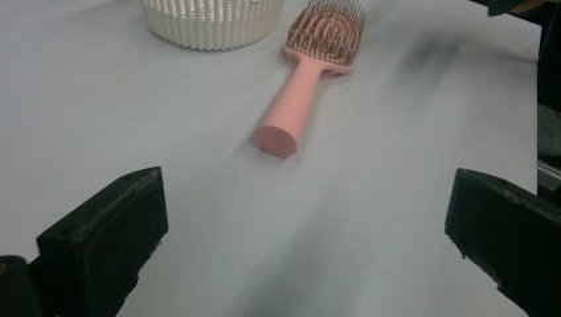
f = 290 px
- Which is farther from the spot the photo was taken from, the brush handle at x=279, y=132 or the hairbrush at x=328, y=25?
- The hairbrush
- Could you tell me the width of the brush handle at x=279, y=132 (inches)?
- ~1.0 inches
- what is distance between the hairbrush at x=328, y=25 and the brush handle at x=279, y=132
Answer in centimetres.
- ~18.7 centimetres
